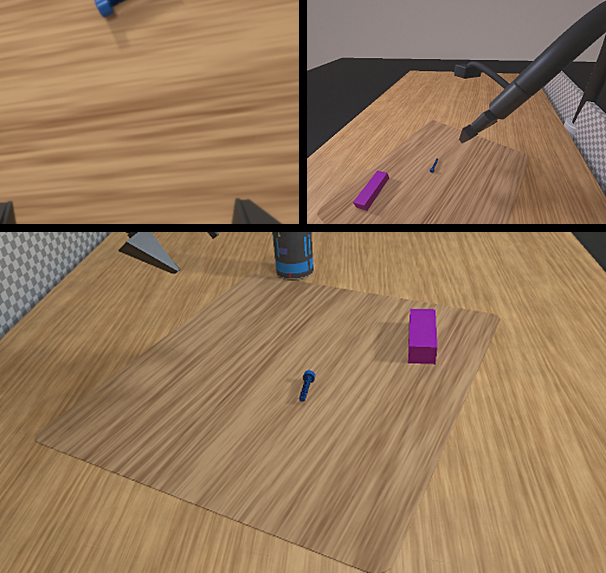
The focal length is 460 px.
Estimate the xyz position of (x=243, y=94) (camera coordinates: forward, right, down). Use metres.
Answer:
(0.300, 0.059, -0.011)

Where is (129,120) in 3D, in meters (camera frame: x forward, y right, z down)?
(0.312, -0.013, 0.006)

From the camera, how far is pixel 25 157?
1.063 feet

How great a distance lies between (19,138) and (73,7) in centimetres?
10.0

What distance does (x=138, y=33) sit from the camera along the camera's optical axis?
31.2cm

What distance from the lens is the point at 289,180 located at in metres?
0.294

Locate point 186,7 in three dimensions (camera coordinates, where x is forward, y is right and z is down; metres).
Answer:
(0.307, 0.025, -0.069)

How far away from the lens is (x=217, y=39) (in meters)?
0.303

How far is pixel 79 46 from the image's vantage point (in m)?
0.319

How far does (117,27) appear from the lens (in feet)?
1.032

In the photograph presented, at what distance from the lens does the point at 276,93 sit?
0.296 meters

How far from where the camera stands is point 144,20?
311 millimetres

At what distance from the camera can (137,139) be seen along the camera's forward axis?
311mm
